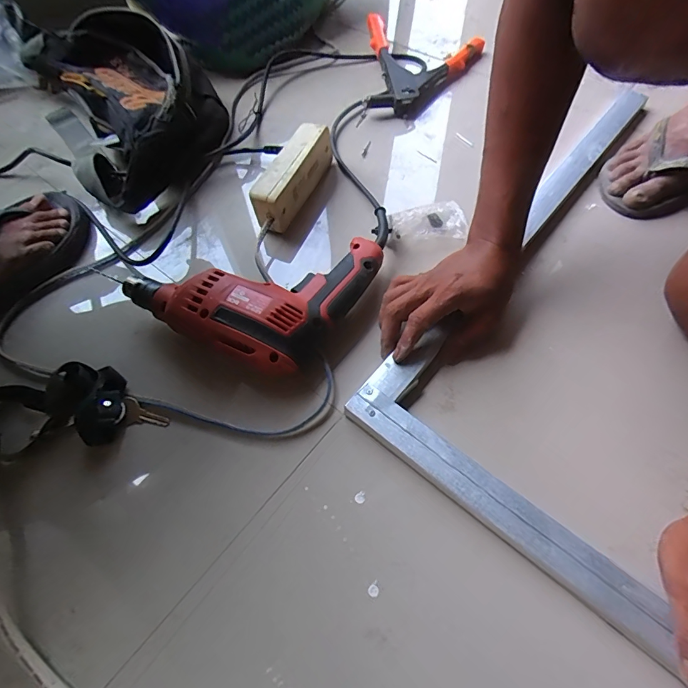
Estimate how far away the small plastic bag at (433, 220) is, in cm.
52.1
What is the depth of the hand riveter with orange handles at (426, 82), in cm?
67.7
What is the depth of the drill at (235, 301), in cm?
46.9
